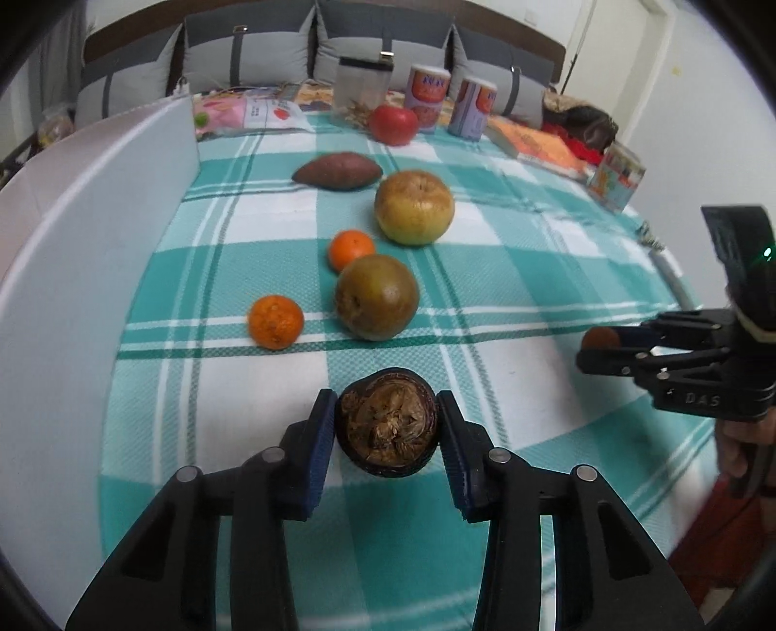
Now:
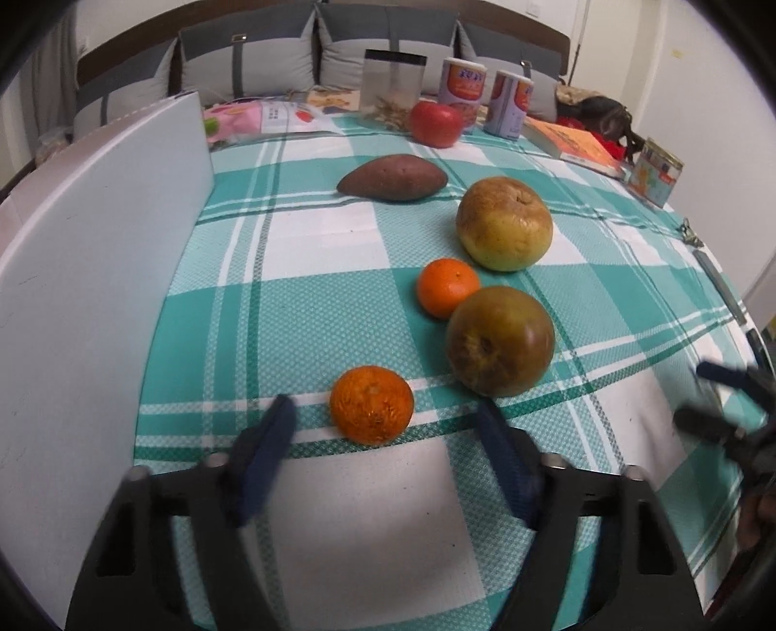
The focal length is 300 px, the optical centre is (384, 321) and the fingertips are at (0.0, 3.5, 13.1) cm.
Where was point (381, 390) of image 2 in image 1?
[279, 308]
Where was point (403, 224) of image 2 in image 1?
[336, 207]
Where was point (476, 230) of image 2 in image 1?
[382, 210]
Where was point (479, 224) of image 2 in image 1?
[384, 205]
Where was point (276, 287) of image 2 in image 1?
[232, 248]
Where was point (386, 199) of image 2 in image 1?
[329, 187]
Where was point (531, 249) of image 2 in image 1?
[426, 226]
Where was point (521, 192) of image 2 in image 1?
[426, 181]
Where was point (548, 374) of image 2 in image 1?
[423, 323]
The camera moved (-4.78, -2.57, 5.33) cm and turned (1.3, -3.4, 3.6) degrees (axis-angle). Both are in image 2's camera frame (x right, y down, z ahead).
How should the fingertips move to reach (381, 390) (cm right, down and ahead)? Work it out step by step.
Same point in image 1: (279, 308)
Lens distortion: small
Without the rotation = (279, 308) rotated by (-1.3, 3.4, -3.6) degrees = (298, 321)
Disparity in x = 298 - 381 = -83 px
Pixels from centre = 298 - 384 = -86 px
Depth = (focal length × move right - pixels from centre × move ahead) / disparity = (300 × (-4.78) - (-86) × 5.33) / (-83) = (-1434 - (-458.38)) / (-83) = -975.62 / (-83) = 11.8 cm
Right of the camera = (x - centre x) × depth / focal length = (381 - 384) × 11.8 / 300 = -0.1 cm
Down from the camera = (y - centre y) × depth / focal length = (390 - 321) × 11.8 / 300 = 2.7 cm
Offset = (right, down, depth) - fingertips = (-0.1, 2.7, 11.8) - (0.0, 3.5, 13.1) = (-0.1, -0.8, -1.3) cm
Would the fingertips close on that exact spot? maybe
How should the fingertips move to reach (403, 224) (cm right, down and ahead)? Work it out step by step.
Same point in image 1: (336, 207)
Lens distortion: too large to triangulate
Depth ≈ 20.7 cm
Right of the camera ≈ 1.4 cm
Down from the camera ≈ -6.9 cm
Offset = (right, down, depth) - fingertips = (1.4, -6.9, 20.7) - (0.0, 3.5, 13.1) = (1.4, -10.4, 7.6) cm
Would the fingertips close on that exact spot? no
